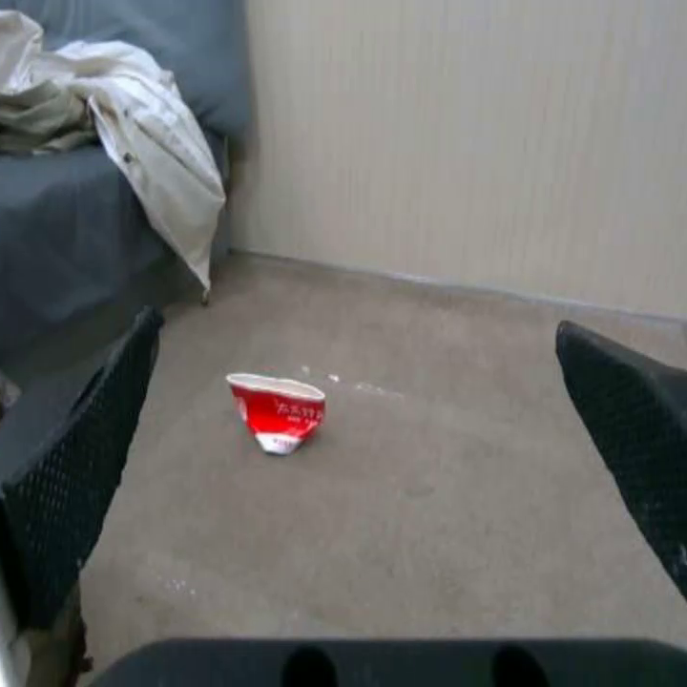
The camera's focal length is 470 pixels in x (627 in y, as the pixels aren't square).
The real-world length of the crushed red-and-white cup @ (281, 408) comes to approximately 129 mm.
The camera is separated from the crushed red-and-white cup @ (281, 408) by 718 mm.
